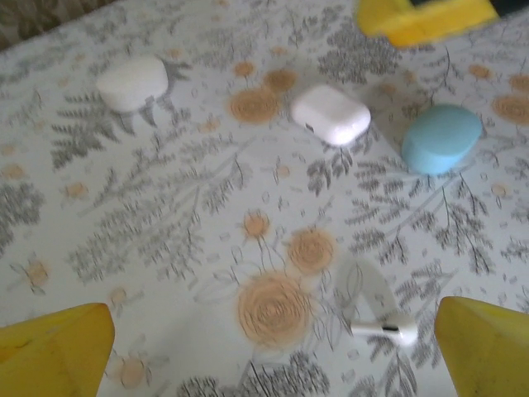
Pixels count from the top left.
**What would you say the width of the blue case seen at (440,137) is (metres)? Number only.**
0.041

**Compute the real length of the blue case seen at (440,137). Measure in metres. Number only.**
0.058

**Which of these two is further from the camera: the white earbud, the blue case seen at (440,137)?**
blue case

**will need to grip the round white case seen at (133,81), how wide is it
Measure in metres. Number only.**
0.059

